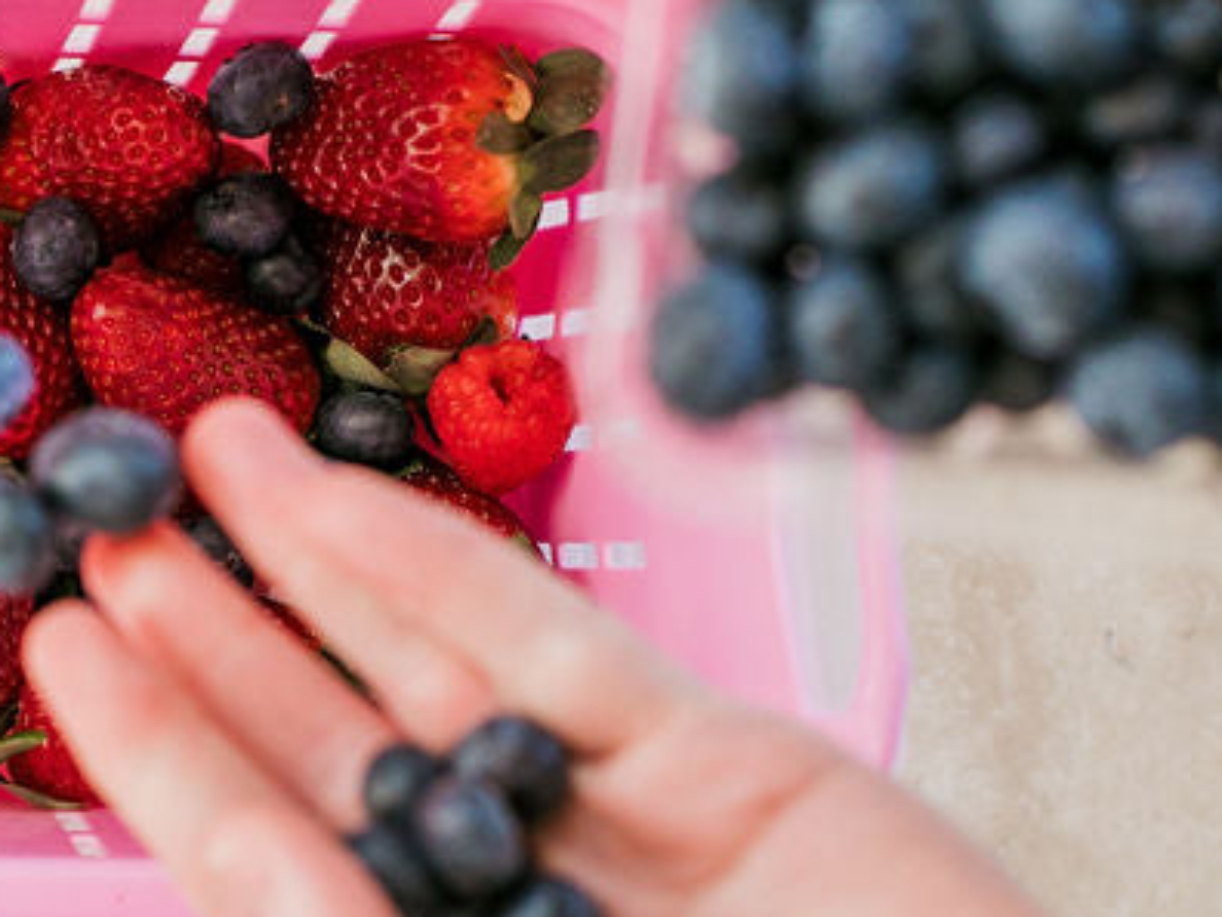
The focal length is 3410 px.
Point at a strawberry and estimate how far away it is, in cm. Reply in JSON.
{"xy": [445, 140], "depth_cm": 50.9}
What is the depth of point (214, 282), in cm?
53.7
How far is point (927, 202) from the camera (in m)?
0.403
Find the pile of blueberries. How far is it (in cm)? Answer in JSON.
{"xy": [486, 856], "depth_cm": 40.7}
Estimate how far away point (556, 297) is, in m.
0.557
